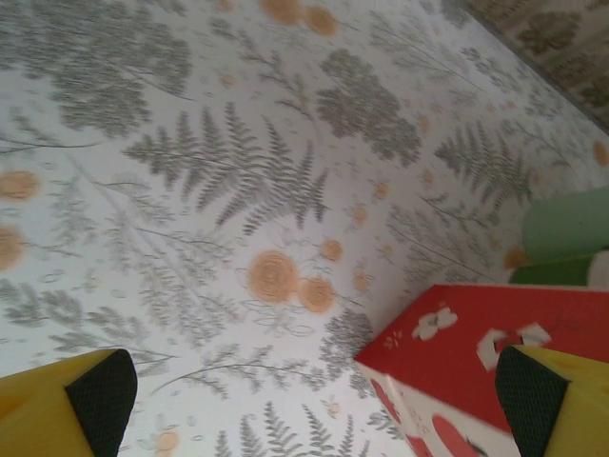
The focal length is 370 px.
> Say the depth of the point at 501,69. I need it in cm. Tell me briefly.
45.6 centimetres, roughly.
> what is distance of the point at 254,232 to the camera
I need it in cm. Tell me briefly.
Depth: 28.7 centimetres.
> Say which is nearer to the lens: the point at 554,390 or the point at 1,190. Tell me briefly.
The point at 554,390 is closer.
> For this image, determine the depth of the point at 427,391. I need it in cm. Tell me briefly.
Approximately 21.5 centimetres.
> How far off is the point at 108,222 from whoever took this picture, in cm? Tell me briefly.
Maybe 24.4 centimetres.
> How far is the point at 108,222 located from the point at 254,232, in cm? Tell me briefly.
Just about 10.0 centimetres.
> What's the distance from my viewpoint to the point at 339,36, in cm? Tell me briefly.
Somewhere near 35.0 centimetres.
